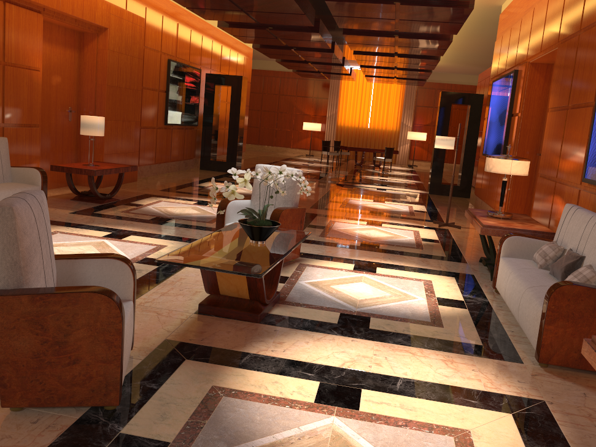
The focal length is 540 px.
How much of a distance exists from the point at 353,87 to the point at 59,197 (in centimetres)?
1824

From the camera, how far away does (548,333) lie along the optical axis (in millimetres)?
3526

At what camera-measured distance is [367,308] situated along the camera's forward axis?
446 cm

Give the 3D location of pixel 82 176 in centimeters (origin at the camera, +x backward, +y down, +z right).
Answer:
(-957, -84, -381)

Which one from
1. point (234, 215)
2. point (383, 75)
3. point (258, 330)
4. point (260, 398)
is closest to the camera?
point (260, 398)

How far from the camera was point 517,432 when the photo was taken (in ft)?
9.12

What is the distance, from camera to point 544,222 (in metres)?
6.33

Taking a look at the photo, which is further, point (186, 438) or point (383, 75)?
point (383, 75)

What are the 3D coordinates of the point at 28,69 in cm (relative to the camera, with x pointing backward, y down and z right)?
(-749, -215, -376)

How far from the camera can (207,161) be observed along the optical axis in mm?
14202

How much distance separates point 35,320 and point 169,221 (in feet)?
15.9

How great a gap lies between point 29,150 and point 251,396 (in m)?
6.32

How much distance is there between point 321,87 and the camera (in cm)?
2473

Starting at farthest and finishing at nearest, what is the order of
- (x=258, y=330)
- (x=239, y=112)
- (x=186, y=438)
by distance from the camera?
(x=239, y=112), (x=258, y=330), (x=186, y=438)

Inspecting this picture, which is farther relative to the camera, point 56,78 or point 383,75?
point 383,75

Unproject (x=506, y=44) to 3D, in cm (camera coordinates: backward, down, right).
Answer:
(-985, -328, 380)

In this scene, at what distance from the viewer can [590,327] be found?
3.47m

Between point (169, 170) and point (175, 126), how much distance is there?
106 cm

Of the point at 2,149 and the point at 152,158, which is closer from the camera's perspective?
the point at 2,149

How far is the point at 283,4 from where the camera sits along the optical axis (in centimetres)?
854

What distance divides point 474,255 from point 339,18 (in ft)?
15.9

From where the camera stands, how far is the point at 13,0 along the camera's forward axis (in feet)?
23.0

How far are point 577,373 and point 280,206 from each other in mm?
3115
